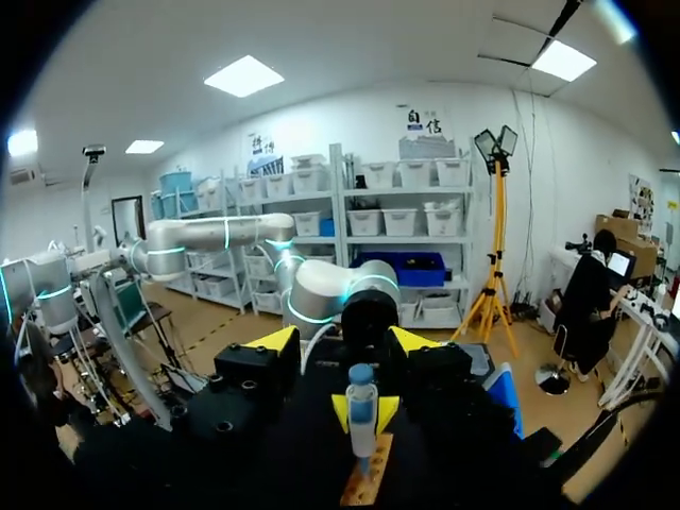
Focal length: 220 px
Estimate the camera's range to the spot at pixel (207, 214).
293.4 cm.

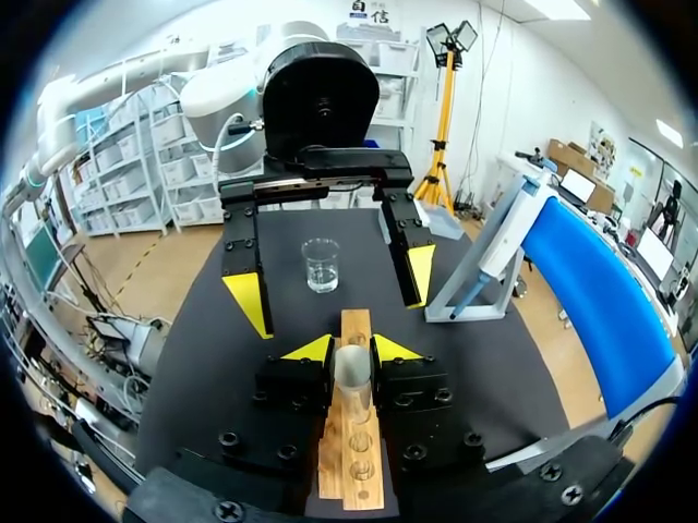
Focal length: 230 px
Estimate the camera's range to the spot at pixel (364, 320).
27.5 cm.

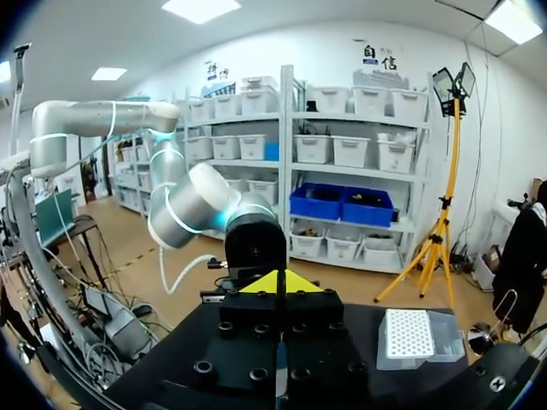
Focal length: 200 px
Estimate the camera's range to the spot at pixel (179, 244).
34.2 cm.

